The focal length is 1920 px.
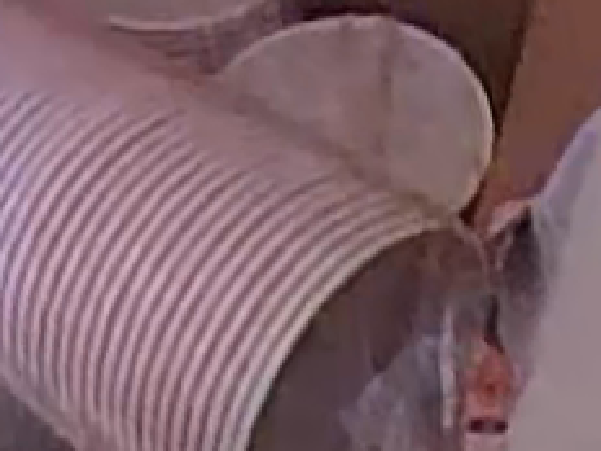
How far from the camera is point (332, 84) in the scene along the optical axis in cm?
118.3

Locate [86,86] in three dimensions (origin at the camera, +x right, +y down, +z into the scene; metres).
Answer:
(-0.103, -0.067, 0.920)

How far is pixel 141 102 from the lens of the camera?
0.908 m

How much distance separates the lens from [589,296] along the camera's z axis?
1.904ft

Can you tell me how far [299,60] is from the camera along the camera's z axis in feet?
3.852

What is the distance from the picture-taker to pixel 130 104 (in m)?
0.906

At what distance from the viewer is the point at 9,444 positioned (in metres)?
0.875

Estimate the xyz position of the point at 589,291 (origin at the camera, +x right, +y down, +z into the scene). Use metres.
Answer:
(0.085, 0.020, 0.584)

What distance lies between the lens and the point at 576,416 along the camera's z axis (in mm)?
544

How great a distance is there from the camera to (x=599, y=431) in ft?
1.755

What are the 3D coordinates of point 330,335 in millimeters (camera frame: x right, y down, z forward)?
(12, 46, 815)

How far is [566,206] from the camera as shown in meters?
0.633
